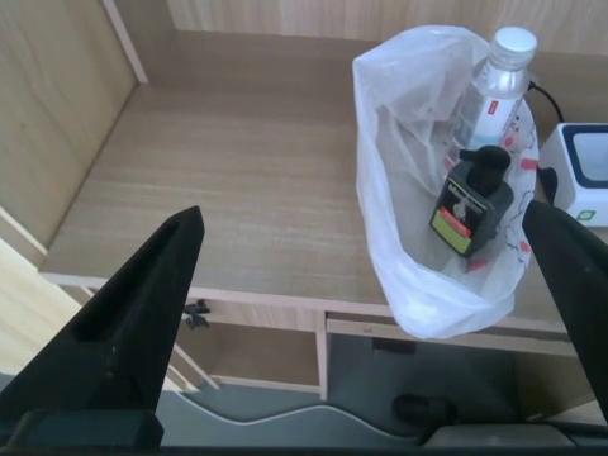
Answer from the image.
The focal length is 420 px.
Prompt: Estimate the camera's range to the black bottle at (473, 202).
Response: The depth is 39.8 cm.

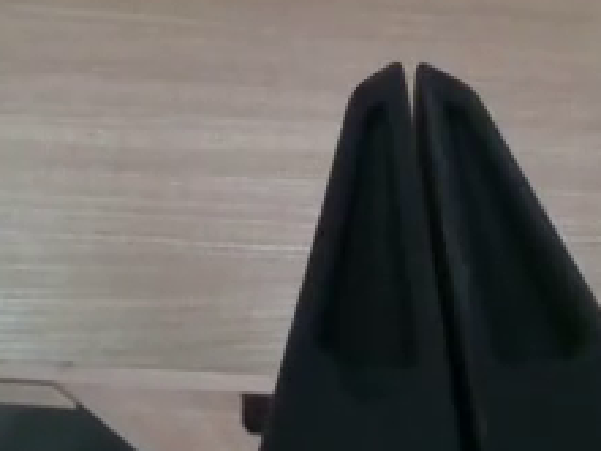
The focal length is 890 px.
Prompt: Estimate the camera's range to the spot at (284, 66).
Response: The depth is 48.4 cm.

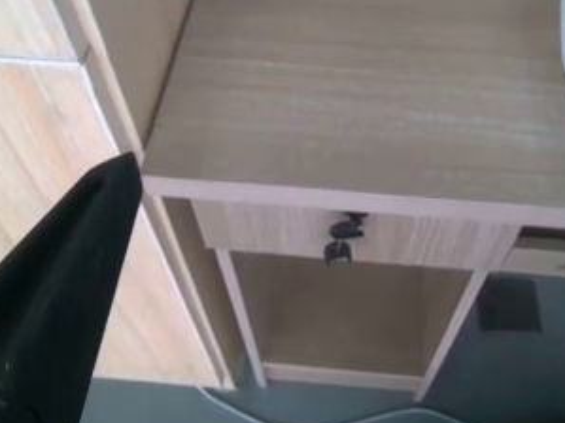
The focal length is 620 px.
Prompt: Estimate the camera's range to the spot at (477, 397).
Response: The depth is 107.2 cm.

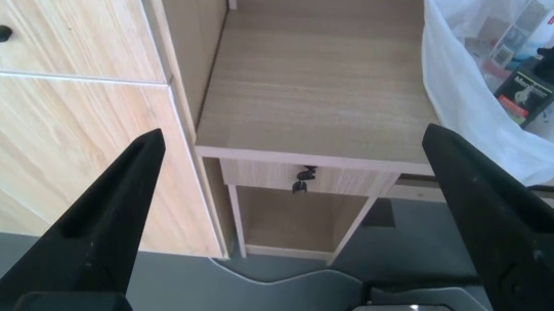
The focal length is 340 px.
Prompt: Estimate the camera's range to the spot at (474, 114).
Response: The depth is 43.6 cm.

